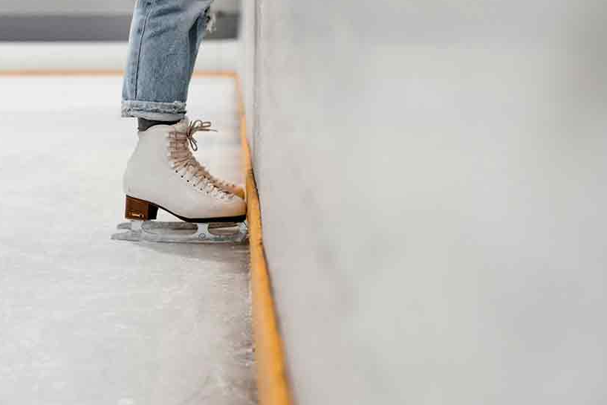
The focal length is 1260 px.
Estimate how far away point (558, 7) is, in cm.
110.3
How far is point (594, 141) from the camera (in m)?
1.089
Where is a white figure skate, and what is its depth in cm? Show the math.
Pixel: (178, 192)
Opposite edges: (137, 133), (223, 242)
Size in pixels = √((223 - 137)² + (242 - 133)²) = 139 px
True size ≈ 27.8 cm
Distance = focal length × true size / size in pixels = 1260 × 27.8 / 139 = 252.0 cm
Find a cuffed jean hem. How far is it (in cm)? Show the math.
Pixel: (153, 110)
Opposite edges: (121, 108), (185, 111)
Size in pixels = √((185 - 121)² + (111 - 108)²) = 64 px
True size ≈ 12.6 cm
Distance = focal length × true size / size in pixels = 1260 × 12.6 / 64 = 248.1 cm
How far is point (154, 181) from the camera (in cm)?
252.0
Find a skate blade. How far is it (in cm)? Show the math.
Pixel: (182, 232)
Opposite edges: (114, 234), (246, 232)
Size in pixels = √((246 - 114)² + (234 - 232)²) = 132 px
True size ≈ 26.8 cm
Distance = focal length × true size / size in pixels = 1260 × 26.8 / 132 = 255.8 cm
